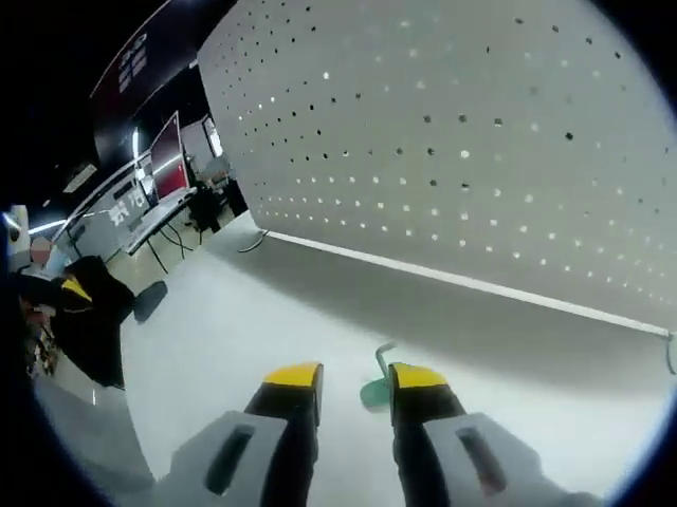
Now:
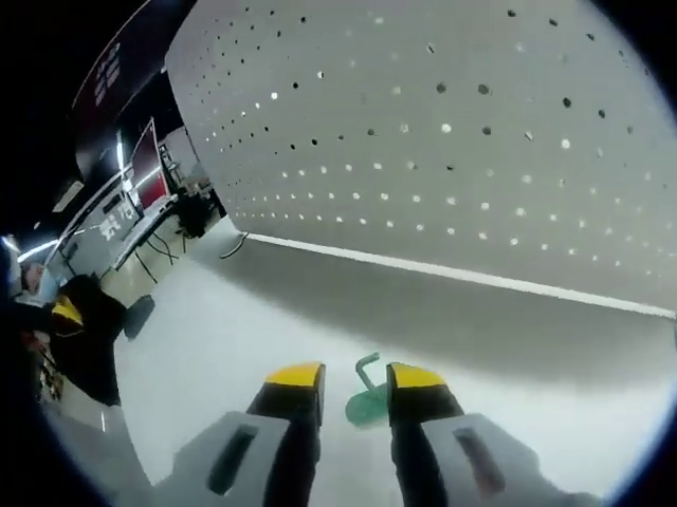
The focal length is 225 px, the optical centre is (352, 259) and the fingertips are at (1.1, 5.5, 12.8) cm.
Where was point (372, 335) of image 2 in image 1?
[384, 330]
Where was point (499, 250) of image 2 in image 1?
[503, 262]
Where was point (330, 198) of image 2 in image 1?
[356, 205]
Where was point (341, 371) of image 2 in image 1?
[352, 362]
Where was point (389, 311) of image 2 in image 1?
[400, 310]
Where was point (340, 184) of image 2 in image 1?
[364, 193]
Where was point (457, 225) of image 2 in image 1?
[467, 237]
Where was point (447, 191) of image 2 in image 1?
[460, 207]
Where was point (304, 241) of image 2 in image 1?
[323, 242]
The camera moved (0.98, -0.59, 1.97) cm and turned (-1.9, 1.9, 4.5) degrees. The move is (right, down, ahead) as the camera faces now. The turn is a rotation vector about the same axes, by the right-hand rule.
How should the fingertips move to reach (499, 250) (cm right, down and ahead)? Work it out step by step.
Match in image 1: (503, 262)
Lens distortion: too large to triangulate
Depth by eye ≈ 14.4 cm
Right of the camera ≈ 11.2 cm
Down from the camera ≈ -0.7 cm
From the fingertips = (right, down, depth) - fingertips = (11.2, -0.7, 14.4) - (1.1, 5.5, 12.8) = (10.1, -6.2, 1.6) cm
Would closing now pinch that exact spot? no
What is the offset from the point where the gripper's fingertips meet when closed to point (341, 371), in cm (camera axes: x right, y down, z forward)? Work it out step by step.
Match in image 1: (352, 362)
Lens distortion: too large to triangulate
Depth by eye ≈ 15.1 cm
Right of the camera ≈ -0.8 cm
Down from the camera ≈ 8.3 cm
From the fingertips = (right, down, depth) - fingertips = (-0.8, 8.3, 15.1) - (1.1, 5.5, 12.8) = (-1.9, 2.8, 2.3) cm
Would closing now pinch that exact spot? no
